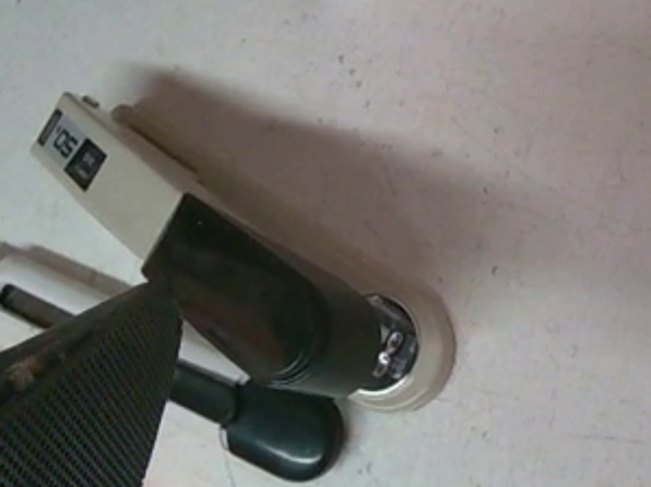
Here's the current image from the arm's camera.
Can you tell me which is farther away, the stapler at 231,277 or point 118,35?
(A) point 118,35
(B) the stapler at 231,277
A
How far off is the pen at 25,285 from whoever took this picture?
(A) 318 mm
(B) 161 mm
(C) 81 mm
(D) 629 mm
A
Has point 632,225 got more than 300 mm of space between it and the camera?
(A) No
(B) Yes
A
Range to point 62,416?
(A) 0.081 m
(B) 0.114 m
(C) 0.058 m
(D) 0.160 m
B
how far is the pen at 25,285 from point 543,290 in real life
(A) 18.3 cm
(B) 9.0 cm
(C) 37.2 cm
A
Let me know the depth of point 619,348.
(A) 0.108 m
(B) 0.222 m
B
